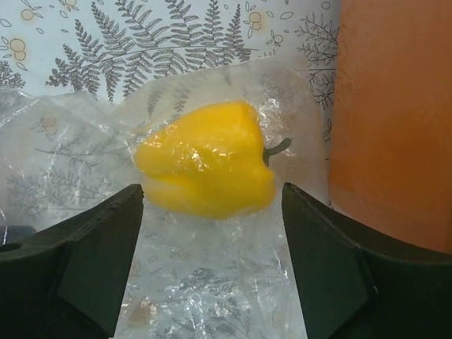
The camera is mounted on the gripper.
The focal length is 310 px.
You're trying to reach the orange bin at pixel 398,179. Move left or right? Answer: Right.
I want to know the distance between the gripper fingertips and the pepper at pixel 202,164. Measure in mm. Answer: 40 mm.
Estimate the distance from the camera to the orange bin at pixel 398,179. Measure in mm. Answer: 134 mm.
